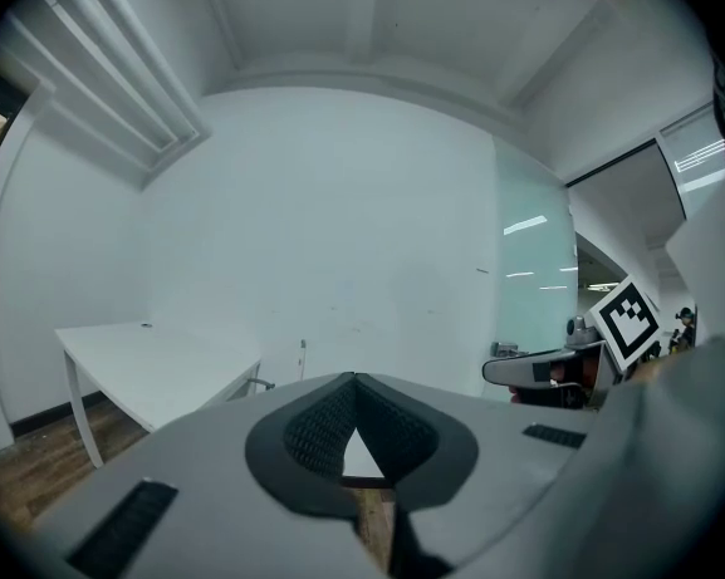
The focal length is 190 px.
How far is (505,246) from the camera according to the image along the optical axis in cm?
100.6

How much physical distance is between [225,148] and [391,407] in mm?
1505

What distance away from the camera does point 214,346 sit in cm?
81.2

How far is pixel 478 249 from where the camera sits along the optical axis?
0.98 metres

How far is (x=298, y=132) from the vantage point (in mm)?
904

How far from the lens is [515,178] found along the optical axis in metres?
1.04

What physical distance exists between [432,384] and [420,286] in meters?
0.53

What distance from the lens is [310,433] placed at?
6.7 centimetres

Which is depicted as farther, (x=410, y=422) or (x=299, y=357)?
(x=299, y=357)

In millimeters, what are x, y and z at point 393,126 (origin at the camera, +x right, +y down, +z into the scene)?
(207, -1034, 963)

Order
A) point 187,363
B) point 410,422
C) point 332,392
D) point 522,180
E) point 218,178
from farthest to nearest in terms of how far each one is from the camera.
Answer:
point 522,180, point 218,178, point 187,363, point 332,392, point 410,422

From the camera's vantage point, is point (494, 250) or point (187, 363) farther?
point (494, 250)

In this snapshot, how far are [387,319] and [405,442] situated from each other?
34.13 inches

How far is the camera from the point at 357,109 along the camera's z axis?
94.4cm

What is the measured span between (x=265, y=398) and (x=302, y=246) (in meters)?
0.90

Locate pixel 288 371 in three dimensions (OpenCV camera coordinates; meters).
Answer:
(-0.366, 0.410, 0.869)

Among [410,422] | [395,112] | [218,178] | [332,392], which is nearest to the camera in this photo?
[410,422]

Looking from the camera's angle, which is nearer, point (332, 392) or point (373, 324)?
point (332, 392)

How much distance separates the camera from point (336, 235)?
35.79 inches

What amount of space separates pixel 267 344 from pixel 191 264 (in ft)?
2.07

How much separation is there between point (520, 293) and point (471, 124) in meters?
1.27

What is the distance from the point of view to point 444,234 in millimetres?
965

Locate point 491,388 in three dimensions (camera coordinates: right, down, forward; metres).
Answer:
(0.762, 0.591, 0.934)
